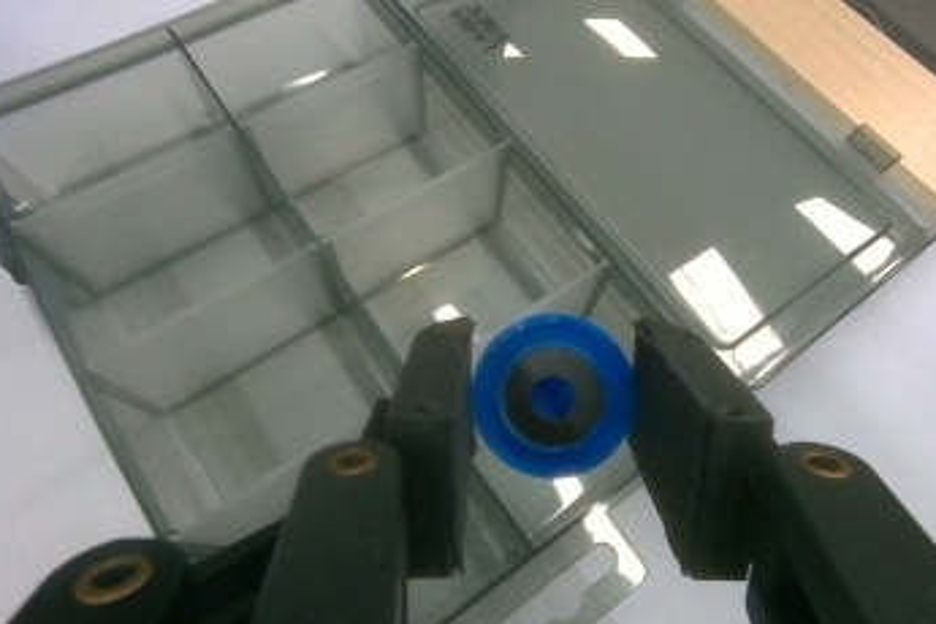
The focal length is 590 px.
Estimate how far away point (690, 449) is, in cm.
7.2
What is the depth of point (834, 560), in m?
0.052
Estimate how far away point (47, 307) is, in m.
0.145
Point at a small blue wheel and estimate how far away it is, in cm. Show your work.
Position in the image: (552, 370)
Endpoints: (552, 316), (552, 476)
Span in the image = 476 - 316 = 160 px
Real span ≈ 2.4 cm
Distance from the camera = focal length × real span / span in the image = 590 × 2.4 / 160 = 8.8 cm
